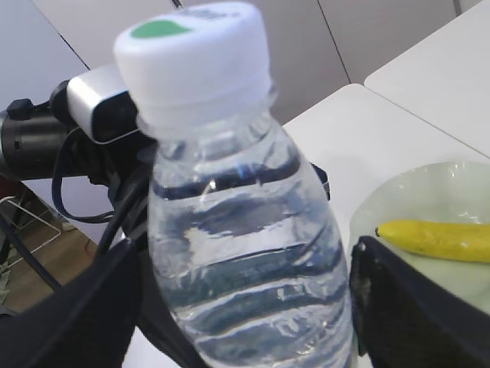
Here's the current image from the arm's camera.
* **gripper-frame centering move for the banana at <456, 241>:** 24.3 centimeters to the right, 17.6 centimeters down
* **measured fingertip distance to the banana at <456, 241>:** 38.8 centimeters
